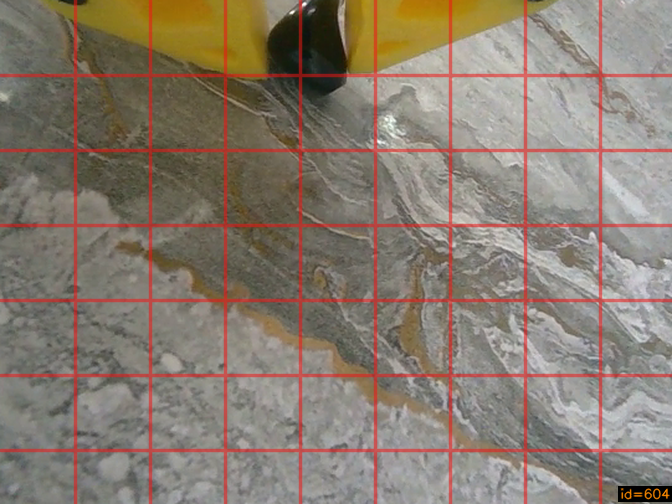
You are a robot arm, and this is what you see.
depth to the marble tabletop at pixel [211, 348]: 0.066 metres
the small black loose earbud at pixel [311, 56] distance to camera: 0.087 metres
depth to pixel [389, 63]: 0.085 metres
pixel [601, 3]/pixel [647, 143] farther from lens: Pixel [601, 3]
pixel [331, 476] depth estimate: 0.067 metres
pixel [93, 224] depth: 0.065 metres
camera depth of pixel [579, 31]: 0.161 metres
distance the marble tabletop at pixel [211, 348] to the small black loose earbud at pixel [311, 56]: 0.054 metres
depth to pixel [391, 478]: 0.071 metres
